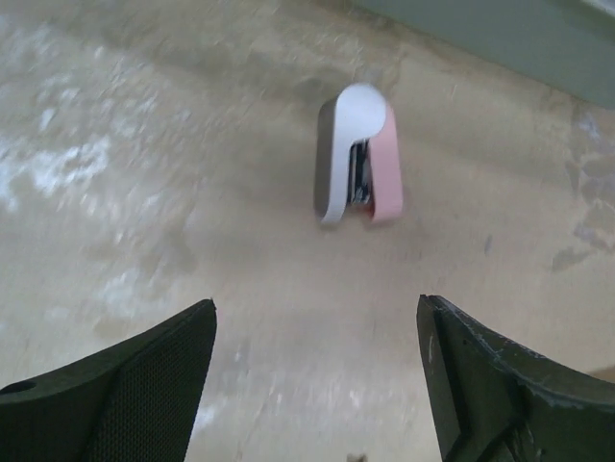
[request] Give me the direct distance from pixel 238,154 to the pink-and-white stapler near 358,154.
[reply] 59mm
[request] What's the depth of the pink-and-white stapler near 358,154 in this frame?
[reply] 199mm
[request] How far away from the viewer does pixel 173,346 sit?
[reply] 115mm
[request] Does pixel 569,232 appear closer to the camera than pixel 72,21 in this picture?
[reply] nope
[request] Looking at this photo, what's the depth of pixel 238,154?
[reply] 209mm
